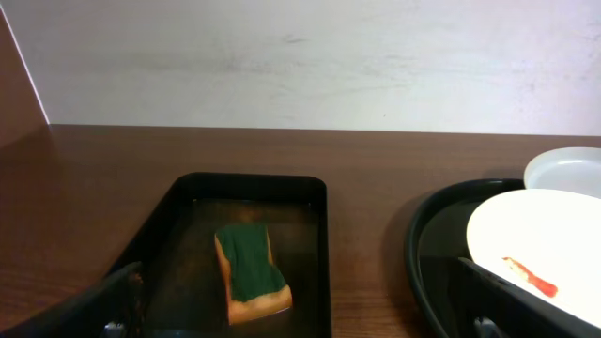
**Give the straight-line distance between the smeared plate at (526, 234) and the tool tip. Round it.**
36 cm in a straight line.

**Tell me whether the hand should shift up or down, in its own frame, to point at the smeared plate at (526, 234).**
Shift down.

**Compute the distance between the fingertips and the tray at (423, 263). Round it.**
Something like 26 cm.

